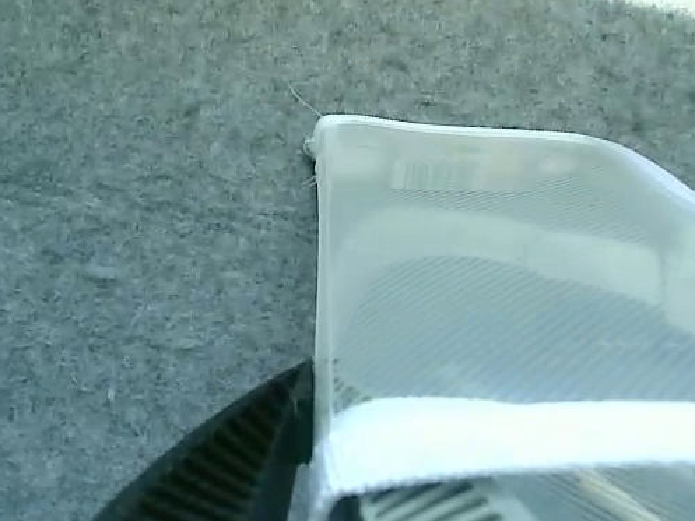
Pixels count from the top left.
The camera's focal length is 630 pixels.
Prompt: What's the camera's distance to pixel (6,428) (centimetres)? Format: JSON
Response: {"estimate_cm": 26.6}

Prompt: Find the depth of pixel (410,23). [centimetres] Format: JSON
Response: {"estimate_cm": 28.8}

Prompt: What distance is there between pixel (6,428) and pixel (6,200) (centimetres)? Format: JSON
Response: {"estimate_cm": 9.8}

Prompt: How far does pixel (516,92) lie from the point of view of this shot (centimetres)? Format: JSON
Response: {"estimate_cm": 28.8}

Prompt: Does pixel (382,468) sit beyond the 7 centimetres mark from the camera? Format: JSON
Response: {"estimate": true}

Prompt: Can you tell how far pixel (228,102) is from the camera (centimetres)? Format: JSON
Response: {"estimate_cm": 28.1}

